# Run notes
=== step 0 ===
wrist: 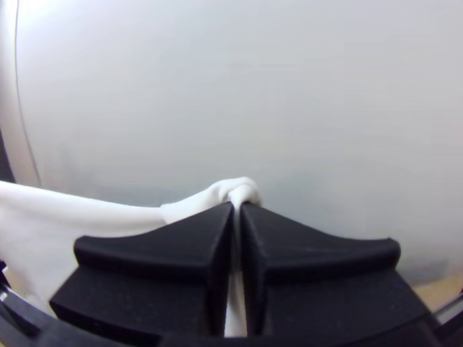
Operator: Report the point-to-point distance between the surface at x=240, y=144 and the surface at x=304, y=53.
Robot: about 19.8 cm
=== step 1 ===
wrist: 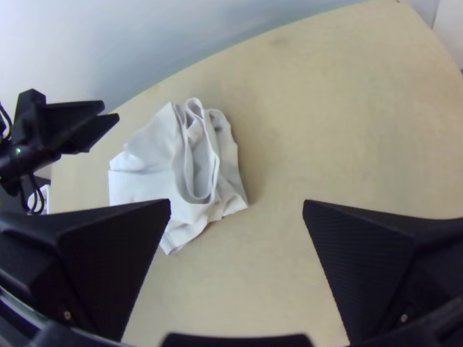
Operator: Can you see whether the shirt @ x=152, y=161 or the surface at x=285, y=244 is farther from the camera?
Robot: the shirt @ x=152, y=161
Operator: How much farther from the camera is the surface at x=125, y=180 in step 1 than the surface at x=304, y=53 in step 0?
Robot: 11.7 cm
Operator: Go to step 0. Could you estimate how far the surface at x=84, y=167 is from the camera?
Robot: about 59.0 cm
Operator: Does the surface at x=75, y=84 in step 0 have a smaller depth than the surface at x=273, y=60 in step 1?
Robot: no
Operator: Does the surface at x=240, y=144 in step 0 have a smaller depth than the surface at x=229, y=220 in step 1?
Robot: no
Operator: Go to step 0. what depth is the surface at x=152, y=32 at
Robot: about 36.5 cm
